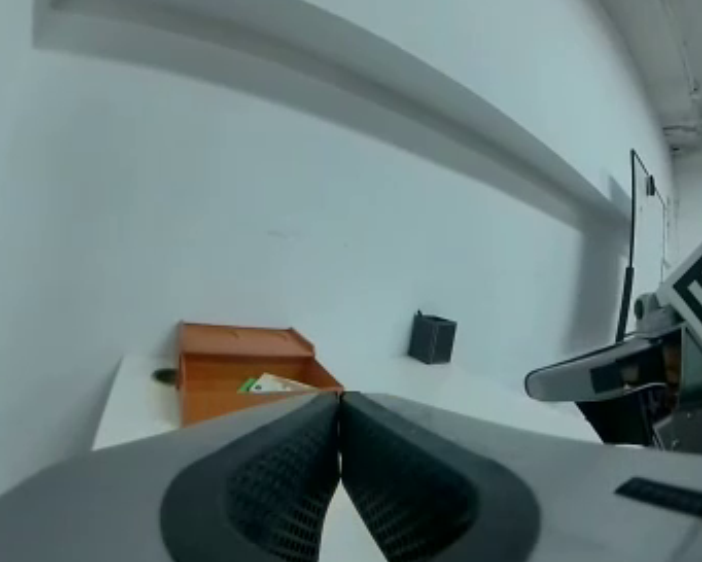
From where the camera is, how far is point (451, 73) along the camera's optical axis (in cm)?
73.5

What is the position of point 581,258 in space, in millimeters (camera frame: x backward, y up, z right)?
(-1636, 107, 1386)

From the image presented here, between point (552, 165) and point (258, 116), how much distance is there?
1264 mm

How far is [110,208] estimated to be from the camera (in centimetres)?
54.6

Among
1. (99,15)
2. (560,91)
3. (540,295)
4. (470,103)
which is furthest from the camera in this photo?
(540,295)

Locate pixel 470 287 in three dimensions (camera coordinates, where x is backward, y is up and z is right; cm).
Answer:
(-112.4, -2.8, 44.4)

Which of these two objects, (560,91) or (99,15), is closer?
(99,15)

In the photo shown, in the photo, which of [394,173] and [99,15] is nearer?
[99,15]

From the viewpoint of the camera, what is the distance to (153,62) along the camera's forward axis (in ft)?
1.704

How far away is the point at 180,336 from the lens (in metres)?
0.600

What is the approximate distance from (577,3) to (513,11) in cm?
108.7

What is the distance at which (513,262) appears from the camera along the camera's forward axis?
1249mm

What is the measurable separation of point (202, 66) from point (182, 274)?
1.607 ft

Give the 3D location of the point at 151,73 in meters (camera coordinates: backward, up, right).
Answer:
(-0.523, 0.455, -0.446)

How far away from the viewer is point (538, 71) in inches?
38.78

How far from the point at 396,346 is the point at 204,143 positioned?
79.8cm

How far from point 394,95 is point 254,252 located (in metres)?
0.623

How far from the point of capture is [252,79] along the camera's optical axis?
2.084ft

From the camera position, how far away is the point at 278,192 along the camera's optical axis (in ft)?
2.369

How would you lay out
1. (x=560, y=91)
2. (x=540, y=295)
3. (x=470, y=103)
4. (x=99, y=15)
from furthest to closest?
(x=540, y=295), (x=560, y=91), (x=470, y=103), (x=99, y=15)

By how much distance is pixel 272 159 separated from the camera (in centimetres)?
70.0

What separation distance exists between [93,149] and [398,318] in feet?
3.030
